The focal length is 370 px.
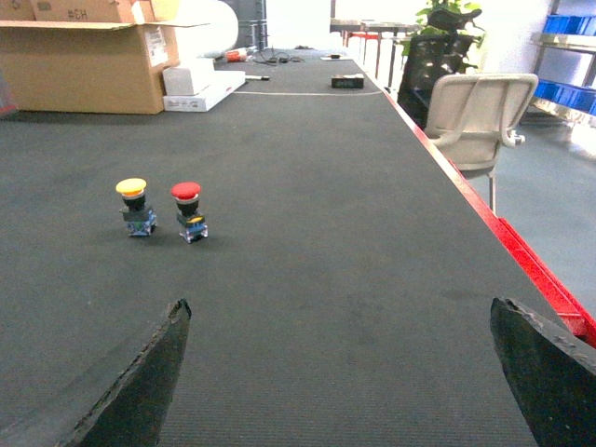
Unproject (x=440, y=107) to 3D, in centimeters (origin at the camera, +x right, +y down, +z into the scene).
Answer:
(57.2, -52.1, 156.4)

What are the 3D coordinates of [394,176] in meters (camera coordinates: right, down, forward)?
(0.186, -0.113, 0.767)

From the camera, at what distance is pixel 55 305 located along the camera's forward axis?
16.56 inches

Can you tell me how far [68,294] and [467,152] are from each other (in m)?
1.695

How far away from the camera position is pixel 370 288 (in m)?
0.452

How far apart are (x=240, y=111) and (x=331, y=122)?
12.08 inches

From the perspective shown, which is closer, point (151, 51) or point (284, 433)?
point (284, 433)

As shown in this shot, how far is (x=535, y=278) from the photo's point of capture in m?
0.475

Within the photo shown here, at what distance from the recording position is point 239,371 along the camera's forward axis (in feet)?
1.141

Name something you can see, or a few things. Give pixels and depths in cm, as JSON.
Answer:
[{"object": "beige chair", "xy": [475, 112], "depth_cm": 155.5}]

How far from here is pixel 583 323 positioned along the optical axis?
414 mm

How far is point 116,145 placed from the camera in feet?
2.969

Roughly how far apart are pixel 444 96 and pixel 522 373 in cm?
163.8

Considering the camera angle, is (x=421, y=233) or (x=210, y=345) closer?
(x=210, y=345)

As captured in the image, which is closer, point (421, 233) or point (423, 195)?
point (421, 233)

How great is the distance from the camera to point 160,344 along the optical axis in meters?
0.082

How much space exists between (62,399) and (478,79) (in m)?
1.680

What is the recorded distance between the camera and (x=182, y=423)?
307 mm
